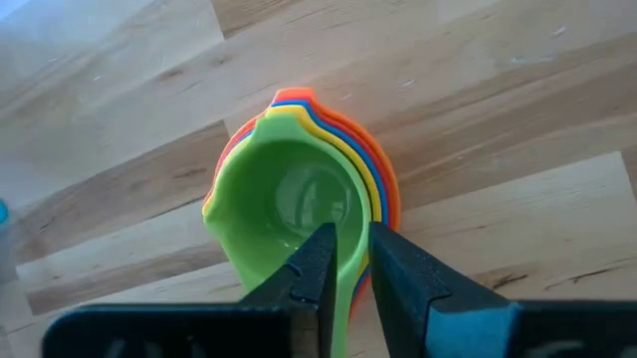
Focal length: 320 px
the point at 570,253 z distance from camera: 6.4 in
spatial distance the point at 570,253 to the point at 240,57: 8.4 in
the point at 240,57 z-depth: 7.7 in
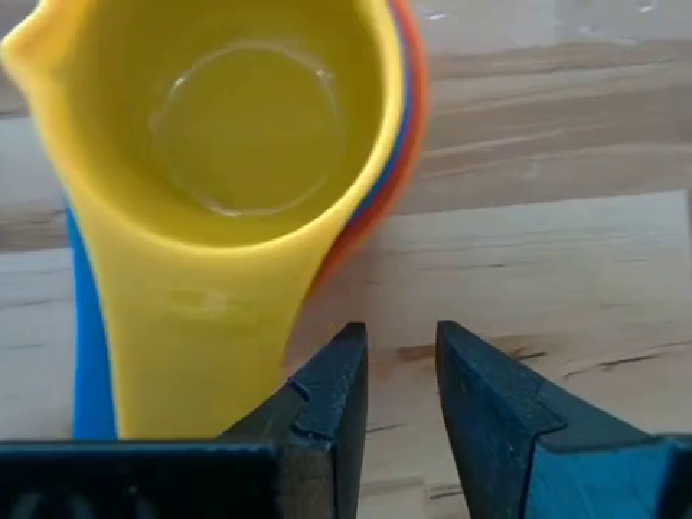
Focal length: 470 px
the point at 129,74 z distance from camera: 4.7 in
spatial distance the point at 157,26 to the point at 467,111: 3.8 in
the point at 388,147 z-depth: 3.6 in
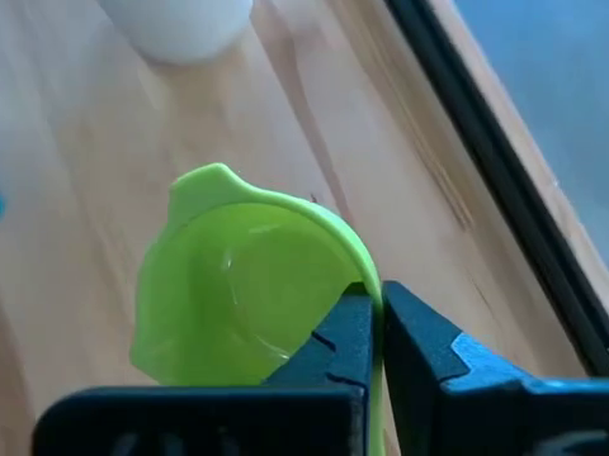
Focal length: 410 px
the point at 477,348 z distance from camera: 2.7 in
spatial distance the point at 390,183 to the point at 404,356: 8.2 in
the point at 192,60 z-depth: 11.7 in
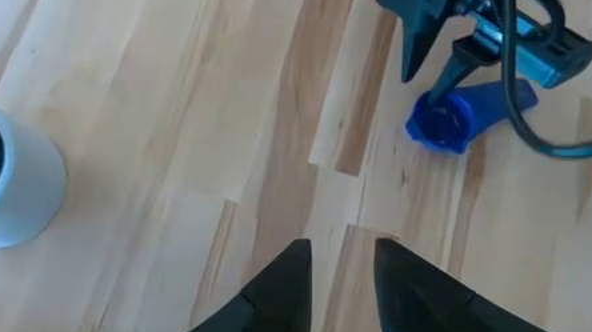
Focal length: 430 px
the point at 356,215 z distance from camera: 13.9 in
spatial distance the point at 7,152 to the point at 356,215: 9.9 in
the point at 424,154 z-depth: 14.6 in
